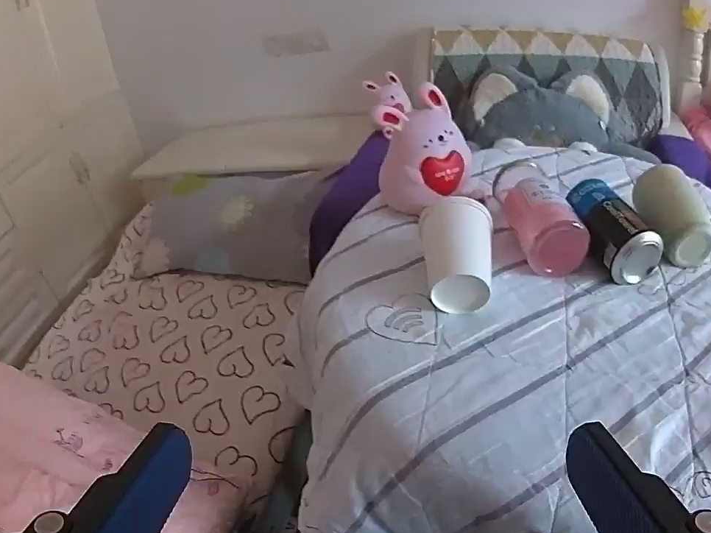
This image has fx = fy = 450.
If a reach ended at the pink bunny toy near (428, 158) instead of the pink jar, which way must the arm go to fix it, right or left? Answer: right
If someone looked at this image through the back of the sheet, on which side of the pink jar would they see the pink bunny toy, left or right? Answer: right
